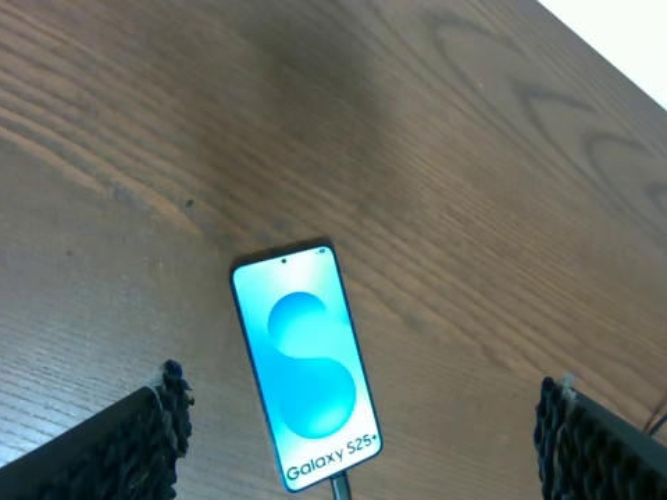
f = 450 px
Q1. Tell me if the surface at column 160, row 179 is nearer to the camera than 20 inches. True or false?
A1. True

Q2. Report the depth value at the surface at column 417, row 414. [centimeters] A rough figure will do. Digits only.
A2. 34

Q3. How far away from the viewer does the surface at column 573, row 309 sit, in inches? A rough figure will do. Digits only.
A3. 16

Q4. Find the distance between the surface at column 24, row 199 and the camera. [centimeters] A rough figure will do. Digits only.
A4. 27

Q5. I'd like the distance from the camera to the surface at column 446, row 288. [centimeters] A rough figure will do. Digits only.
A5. 36

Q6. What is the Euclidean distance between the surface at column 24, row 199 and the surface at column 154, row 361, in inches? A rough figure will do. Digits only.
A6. 5

